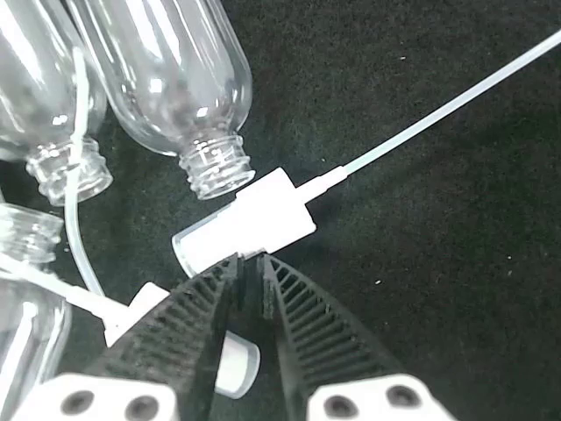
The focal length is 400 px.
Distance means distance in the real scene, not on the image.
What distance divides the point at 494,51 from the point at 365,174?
0.228 feet

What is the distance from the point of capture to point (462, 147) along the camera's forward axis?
15.6 cm

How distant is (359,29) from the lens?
15.7 cm

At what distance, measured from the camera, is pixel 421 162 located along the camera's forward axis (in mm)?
157

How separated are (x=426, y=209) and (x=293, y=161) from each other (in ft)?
0.183

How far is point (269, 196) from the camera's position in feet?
0.475

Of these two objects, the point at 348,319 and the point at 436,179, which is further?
the point at 436,179

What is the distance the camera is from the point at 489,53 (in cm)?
15.6

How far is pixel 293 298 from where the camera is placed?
0.115 m

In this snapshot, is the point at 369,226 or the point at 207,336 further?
the point at 369,226

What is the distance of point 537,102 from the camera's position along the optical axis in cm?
15.4

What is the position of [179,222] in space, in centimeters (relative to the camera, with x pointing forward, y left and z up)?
(17.2, 4.1, -0.7)

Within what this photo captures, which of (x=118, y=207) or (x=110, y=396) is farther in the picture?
(x=118, y=207)

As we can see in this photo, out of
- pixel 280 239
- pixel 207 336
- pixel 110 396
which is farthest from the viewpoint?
pixel 280 239

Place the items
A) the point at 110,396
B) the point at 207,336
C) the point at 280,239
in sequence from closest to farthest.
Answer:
the point at 110,396 → the point at 207,336 → the point at 280,239

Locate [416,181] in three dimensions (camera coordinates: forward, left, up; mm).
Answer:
(157, -56, 9)

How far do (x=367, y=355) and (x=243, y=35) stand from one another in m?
0.126

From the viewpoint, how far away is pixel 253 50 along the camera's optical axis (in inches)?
6.23

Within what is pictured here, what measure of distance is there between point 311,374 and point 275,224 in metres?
0.065

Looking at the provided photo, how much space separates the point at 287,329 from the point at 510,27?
0.141 m

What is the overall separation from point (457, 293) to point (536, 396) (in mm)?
51

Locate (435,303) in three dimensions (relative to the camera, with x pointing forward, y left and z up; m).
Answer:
(0.157, -0.063, -0.038)

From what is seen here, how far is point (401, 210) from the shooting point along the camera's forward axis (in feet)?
0.515
